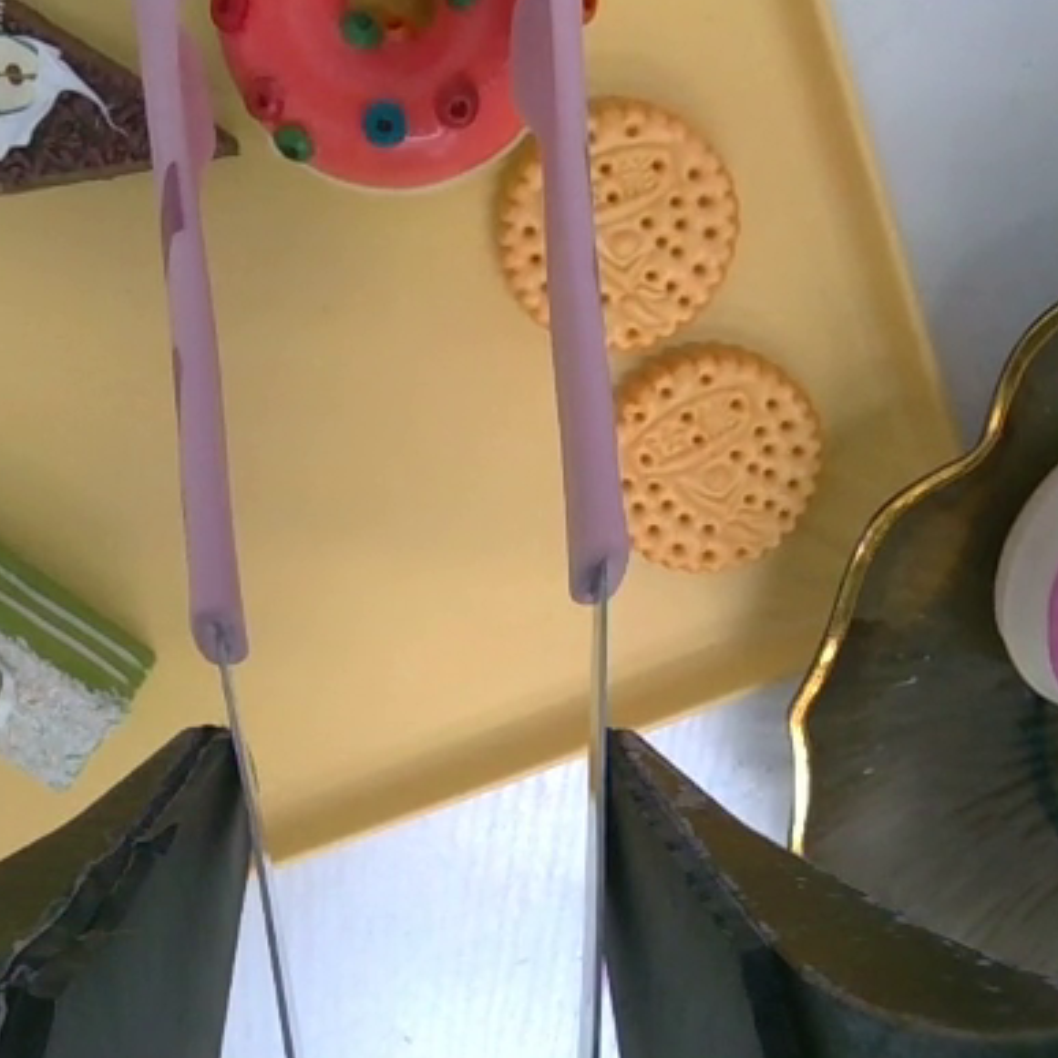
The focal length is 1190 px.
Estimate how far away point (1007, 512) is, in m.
0.246
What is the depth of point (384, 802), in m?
0.297
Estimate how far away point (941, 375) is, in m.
0.258
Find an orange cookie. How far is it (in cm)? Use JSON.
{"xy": [717, 419], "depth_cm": 25.2}
